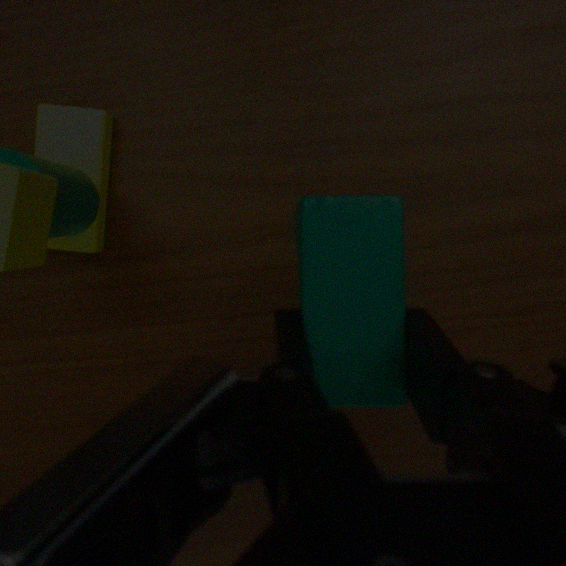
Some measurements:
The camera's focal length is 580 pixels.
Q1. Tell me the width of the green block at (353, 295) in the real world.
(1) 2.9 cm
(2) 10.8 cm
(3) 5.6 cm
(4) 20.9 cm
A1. (1)

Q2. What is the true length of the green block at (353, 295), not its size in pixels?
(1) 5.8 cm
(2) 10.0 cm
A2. (1)

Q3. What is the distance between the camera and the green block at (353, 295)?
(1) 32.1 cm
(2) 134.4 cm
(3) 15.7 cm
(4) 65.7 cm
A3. (3)

